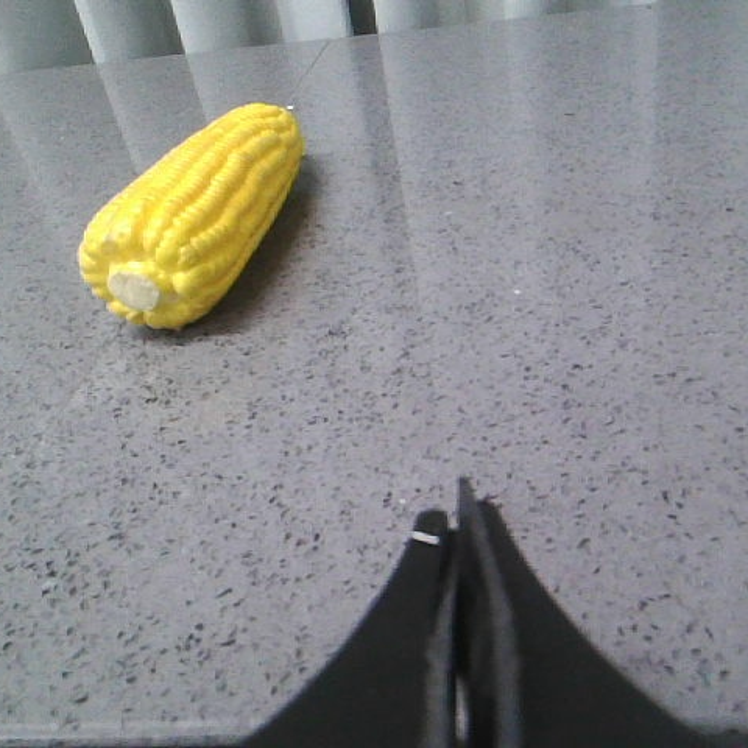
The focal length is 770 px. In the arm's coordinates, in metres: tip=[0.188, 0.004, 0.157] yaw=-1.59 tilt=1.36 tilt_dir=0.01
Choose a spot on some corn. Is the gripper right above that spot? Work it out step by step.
Corn: at (165, 248)
Where the gripper would land: (502, 746)
Error right in the picture ≈ -0.099 m
Error up in the picture ≈ 0.155 m
Picture right, in the arm's axes = (cos(yaw), sin(yaw)) = (cos(-1.59), sin(-1.59)) = (-0.019, -1.000)
Picture up, in the arm's axes = (-sin(yaw), cos(yaw)) = (1.000, -0.019)
Move = error right × picture right + error up × picture up = -0.099 × (-0.019, -1.000) + 0.155 × (1.000, -0.019) = (0.157, 0.096) m
Goal = tip + move = (0.188, 0.004) + (0.157, 0.096) = (0.345, 0.100) m
Distance to move = √(0.157² + 0.096²) = 0.184 m
Lined up (within 0.02 m)? 0.184 ≥ 0.02, so no
